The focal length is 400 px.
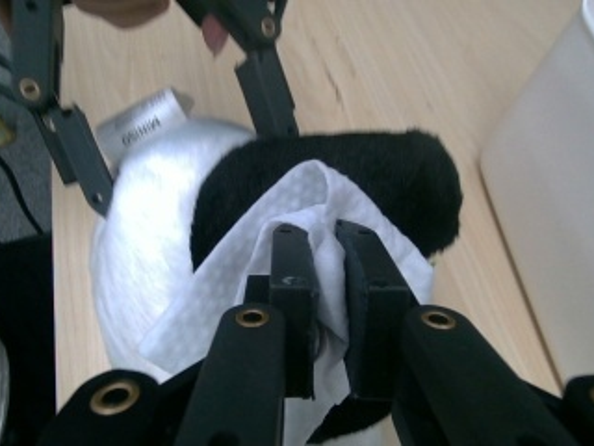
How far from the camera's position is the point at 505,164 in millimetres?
309

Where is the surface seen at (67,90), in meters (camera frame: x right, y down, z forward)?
(-0.218, -0.126, 0.371)

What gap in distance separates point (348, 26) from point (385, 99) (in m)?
0.106

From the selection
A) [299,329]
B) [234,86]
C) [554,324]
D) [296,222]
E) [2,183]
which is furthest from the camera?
[2,183]

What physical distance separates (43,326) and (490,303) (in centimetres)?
39.0

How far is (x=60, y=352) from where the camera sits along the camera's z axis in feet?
0.879

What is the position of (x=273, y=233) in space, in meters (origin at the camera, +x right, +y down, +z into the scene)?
(-0.006, 0.003, 0.099)

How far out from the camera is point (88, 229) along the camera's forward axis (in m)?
0.309

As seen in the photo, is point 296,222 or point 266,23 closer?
point 296,222

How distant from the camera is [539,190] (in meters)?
0.275

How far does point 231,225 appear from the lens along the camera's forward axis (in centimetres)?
13.3

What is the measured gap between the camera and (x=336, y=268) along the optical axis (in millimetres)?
94

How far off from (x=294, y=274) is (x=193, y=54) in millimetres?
383

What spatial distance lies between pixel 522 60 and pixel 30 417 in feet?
1.894

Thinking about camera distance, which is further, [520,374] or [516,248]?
[516,248]

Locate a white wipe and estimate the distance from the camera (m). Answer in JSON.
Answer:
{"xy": [258, 251], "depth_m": 0.109}

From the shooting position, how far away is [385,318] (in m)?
0.075

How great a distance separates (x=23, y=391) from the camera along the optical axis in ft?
1.107
